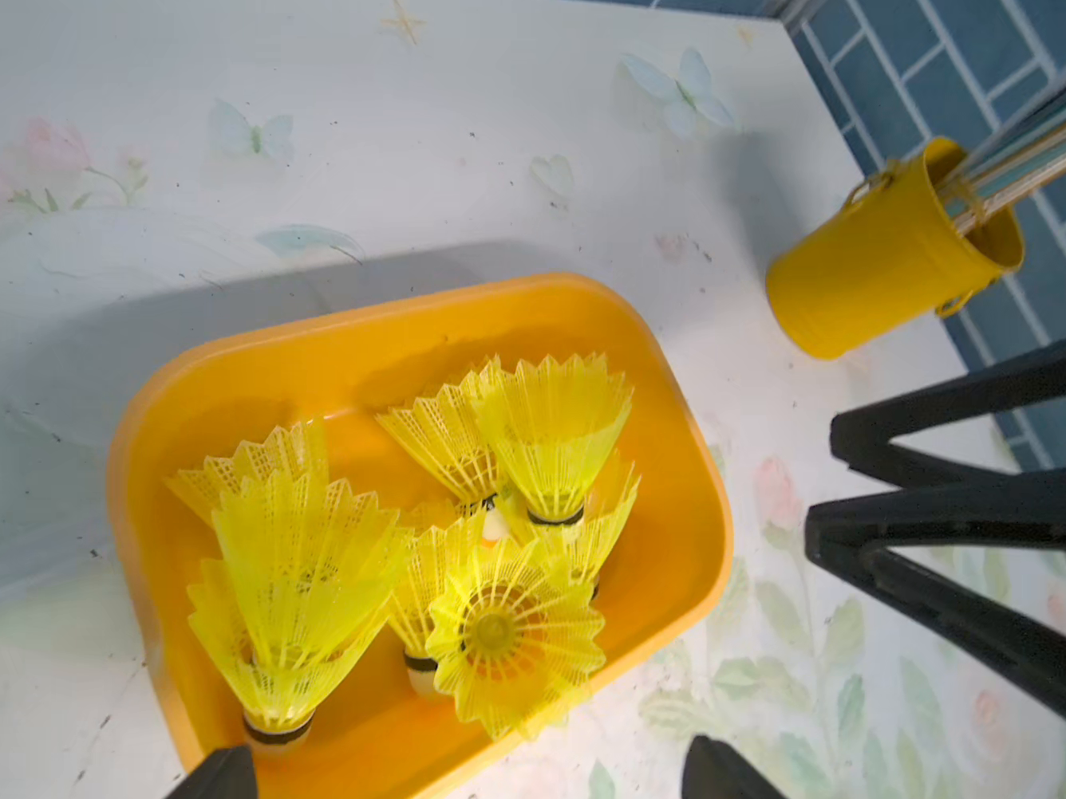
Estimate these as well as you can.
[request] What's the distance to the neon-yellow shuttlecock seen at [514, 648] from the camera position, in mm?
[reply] 220 mm.
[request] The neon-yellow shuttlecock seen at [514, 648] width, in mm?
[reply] 64 mm.
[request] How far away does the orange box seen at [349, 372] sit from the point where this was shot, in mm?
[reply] 241 mm.
